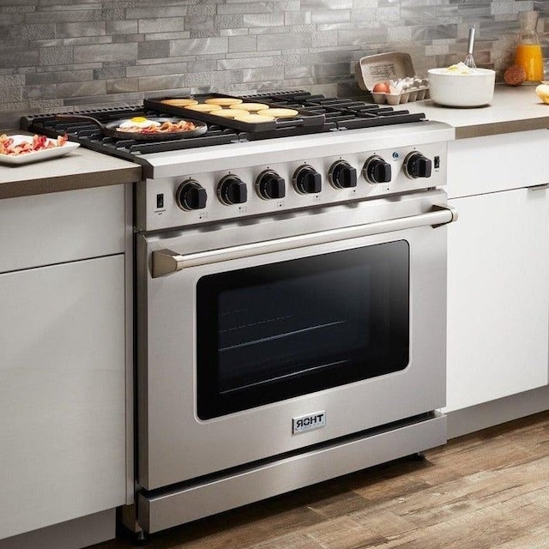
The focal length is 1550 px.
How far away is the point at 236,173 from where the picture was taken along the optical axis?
3.72 m

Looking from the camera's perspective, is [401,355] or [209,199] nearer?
[209,199]

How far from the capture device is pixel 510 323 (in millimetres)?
4731

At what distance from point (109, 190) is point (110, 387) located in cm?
49

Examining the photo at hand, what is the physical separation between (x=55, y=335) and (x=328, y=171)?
0.86 metres

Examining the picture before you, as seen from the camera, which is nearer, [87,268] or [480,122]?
[87,268]

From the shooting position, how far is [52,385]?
11.7 feet

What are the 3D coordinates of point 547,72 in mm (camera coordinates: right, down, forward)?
(1027, -759, 5809)

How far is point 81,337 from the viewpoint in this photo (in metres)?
3.58

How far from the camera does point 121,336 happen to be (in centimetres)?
367

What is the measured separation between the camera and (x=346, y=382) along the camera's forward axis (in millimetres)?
4194

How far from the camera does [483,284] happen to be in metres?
4.59

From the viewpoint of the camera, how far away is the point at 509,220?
181 inches

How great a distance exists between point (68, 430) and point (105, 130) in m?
0.79

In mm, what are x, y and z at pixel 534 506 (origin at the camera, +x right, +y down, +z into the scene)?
(709, 632, 4211)

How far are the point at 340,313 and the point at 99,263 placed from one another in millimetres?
830

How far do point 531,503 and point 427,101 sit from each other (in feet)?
4.72

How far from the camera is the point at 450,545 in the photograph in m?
3.93

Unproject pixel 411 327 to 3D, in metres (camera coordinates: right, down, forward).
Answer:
(0.38, 0.15, 4.31)

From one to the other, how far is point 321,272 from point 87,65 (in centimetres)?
95

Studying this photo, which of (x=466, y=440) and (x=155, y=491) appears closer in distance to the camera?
(x=155, y=491)
